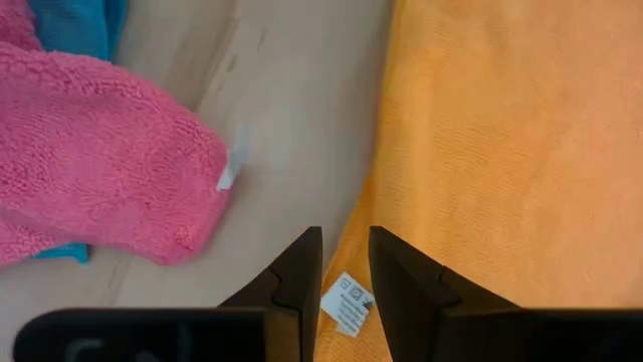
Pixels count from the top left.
[request] Which of the pink towel located at x=113, y=157 and the small white care label located at x=347, y=300 is the closer one to the gripper's fingertips?
[reply] The small white care label.
[request] Answer right or left: where is the orange towel located at x=503, y=185 relative to the pink towel located at x=113, y=157 in the photo?
[reply] Right.
[request] The small white care label located at x=347, y=300 is the goal: which vertical direction on screen gets the orange towel located at x=503, y=185 there?
[reply] Down.
[request] Does a forward move of 1 inch leave the gripper's fingertips short of the orange towel located at x=503, y=185? (Y/N)
[reply] Y.
